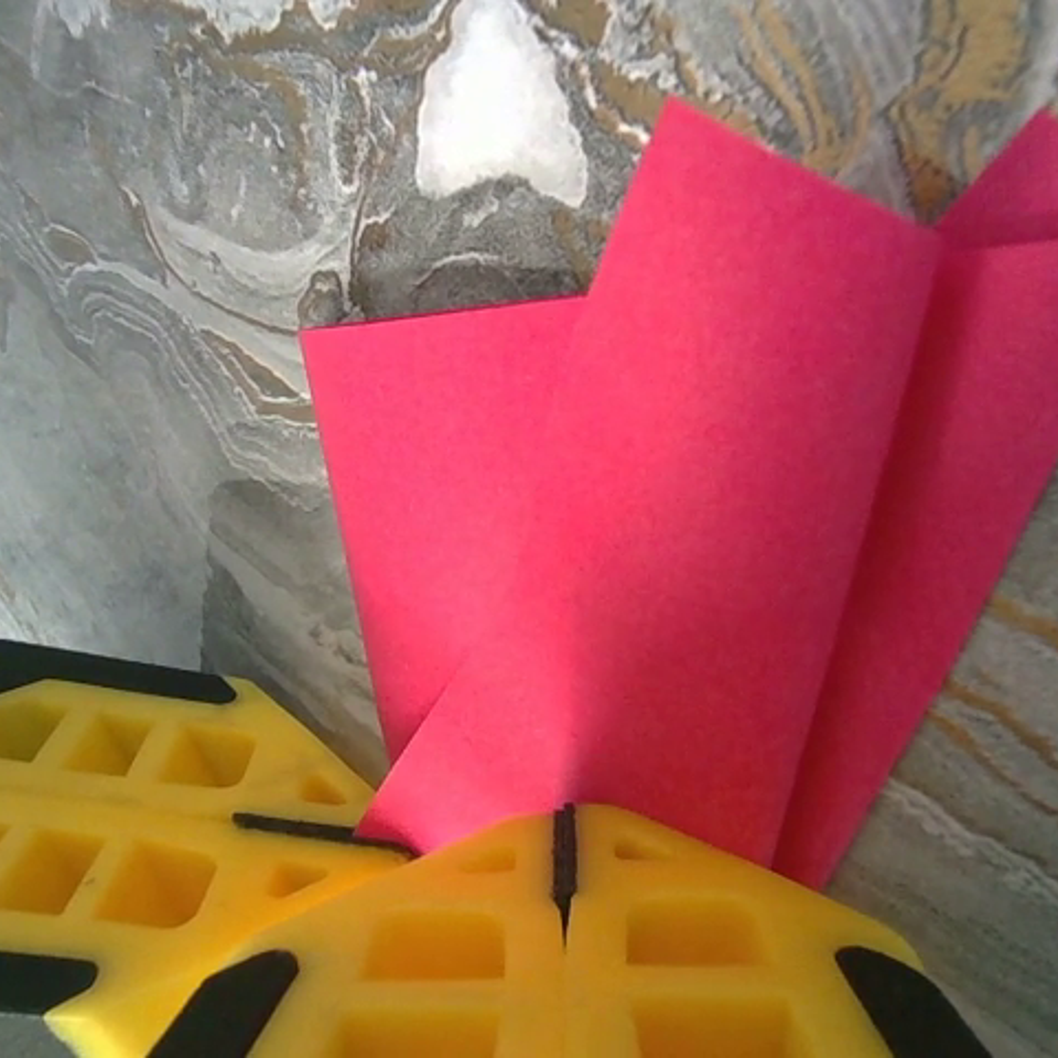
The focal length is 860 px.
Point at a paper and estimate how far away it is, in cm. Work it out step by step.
Position in the image: (609, 494)
Endpoints: (714, 843), (740, 139)
Size in the image = √((740 - 714)² + (843 - 139)²) = 704 px
Real size ≈ 6.1 cm
Distance from the camera = focal length × real size / size in the image = 860 × 6.1 / 704 = 7.5 cm
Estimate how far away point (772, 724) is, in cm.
7.4
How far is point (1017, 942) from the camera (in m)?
0.069
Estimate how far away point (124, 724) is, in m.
0.115
